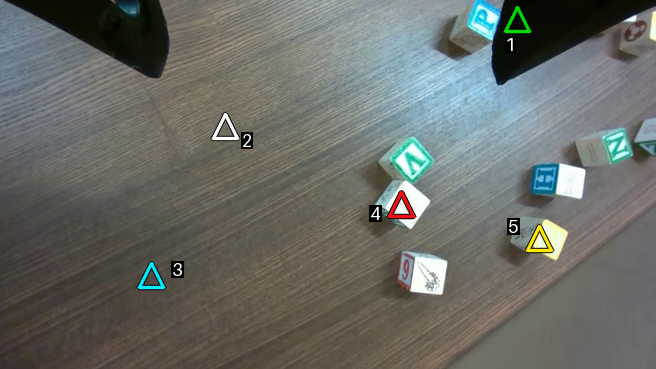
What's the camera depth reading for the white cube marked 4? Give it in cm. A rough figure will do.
around 28 cm
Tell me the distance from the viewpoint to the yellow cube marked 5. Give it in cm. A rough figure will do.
around 30 cm
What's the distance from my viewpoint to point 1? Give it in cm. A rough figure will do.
around 8 cm
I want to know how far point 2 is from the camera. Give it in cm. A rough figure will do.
around 28 cm
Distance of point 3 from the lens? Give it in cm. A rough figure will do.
around 27 cm
